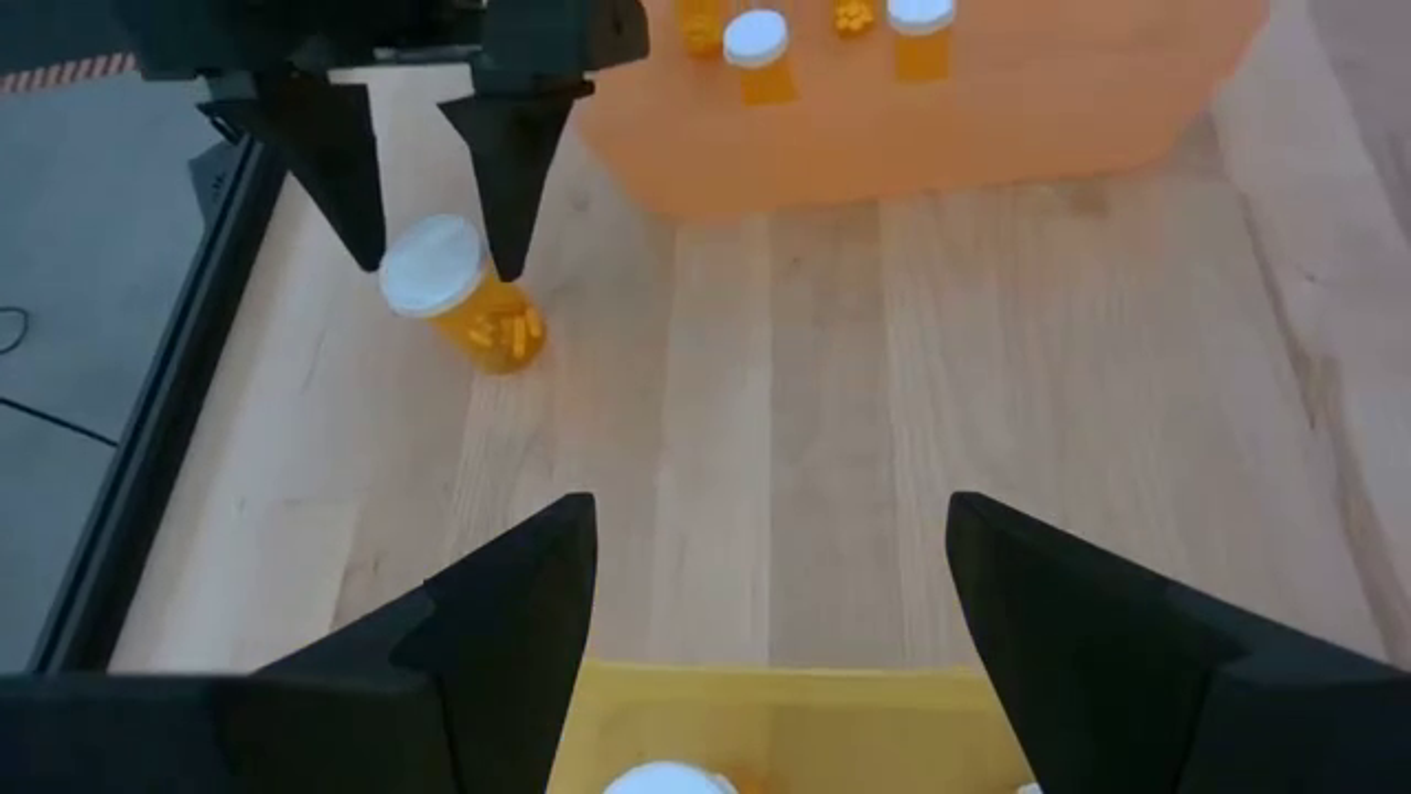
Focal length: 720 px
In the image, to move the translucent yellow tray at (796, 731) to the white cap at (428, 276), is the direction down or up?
Up.
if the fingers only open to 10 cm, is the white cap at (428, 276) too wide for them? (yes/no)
No.
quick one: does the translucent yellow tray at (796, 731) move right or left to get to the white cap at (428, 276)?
Left.
